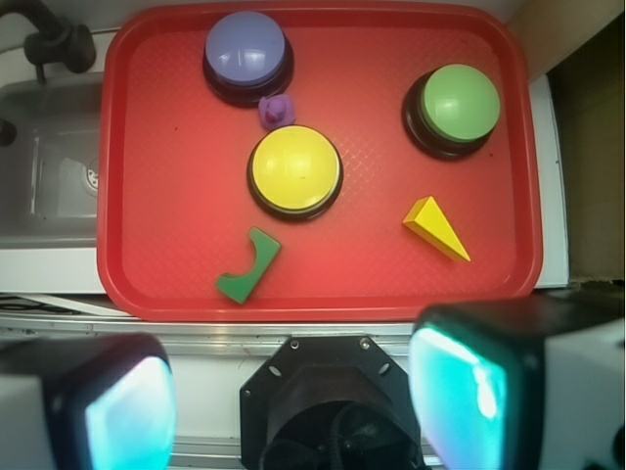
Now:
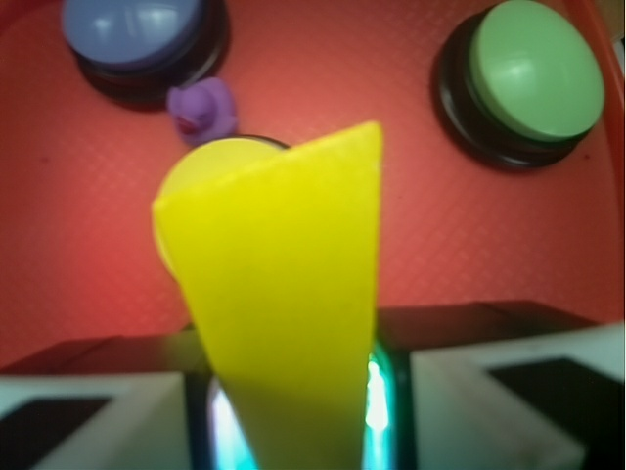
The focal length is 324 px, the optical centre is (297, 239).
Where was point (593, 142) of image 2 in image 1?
[497, 147]
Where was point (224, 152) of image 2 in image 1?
[292, 133]
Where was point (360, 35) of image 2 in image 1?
[365, 78]
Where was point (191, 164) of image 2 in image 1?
[274, 137]
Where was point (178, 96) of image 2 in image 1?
[266, 102]
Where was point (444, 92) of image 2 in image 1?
[407, 114]
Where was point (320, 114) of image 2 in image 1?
[339, 119]
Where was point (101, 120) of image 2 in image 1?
[214, 110]
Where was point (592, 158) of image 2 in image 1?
[494, 156]
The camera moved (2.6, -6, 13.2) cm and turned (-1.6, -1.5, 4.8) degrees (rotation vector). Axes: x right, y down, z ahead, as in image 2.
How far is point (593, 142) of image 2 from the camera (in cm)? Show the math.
In image 1: (497, 147)
Lens distortion: too large to triangulate
Estimated depth ≈ 16.7 cm
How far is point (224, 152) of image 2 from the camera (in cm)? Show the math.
In image 1: (292, 133)
Lens distortion: small
Without the rotation = (292, 133) rotated by (1.6, 1.5, -4.8) degrees = (291, 123)
Disparity in x = 291 - 224 = 67 px
Pixels from centre = 291 - 297 = -6 px
Depth = (focal length * move right - pixels from centre * move ahead) / disparity = (324 * 2.6 - (-6) * 13.2) / 67 = (842.4 - (-79.2)) / 67 = 921.6 / 67 = 13.8 cm
